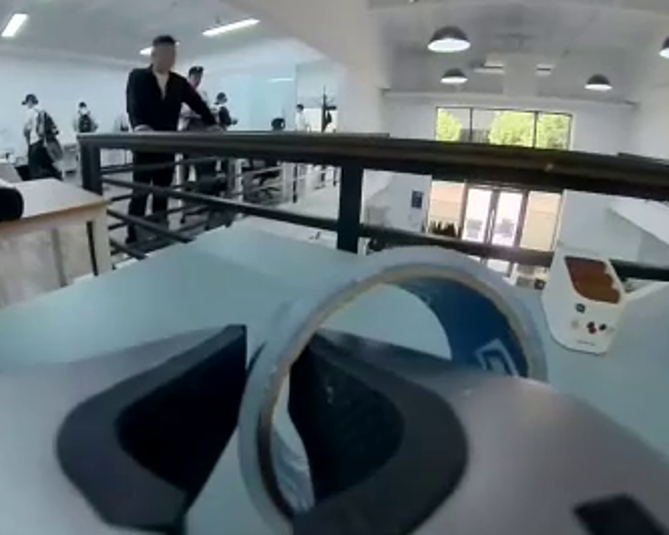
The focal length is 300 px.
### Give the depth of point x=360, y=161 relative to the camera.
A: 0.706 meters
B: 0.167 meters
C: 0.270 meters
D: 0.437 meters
A

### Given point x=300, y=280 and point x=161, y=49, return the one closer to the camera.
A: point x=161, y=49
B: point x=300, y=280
B

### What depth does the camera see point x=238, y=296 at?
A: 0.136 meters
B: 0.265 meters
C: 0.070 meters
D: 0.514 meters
D

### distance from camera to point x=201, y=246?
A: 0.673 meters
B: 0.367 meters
A

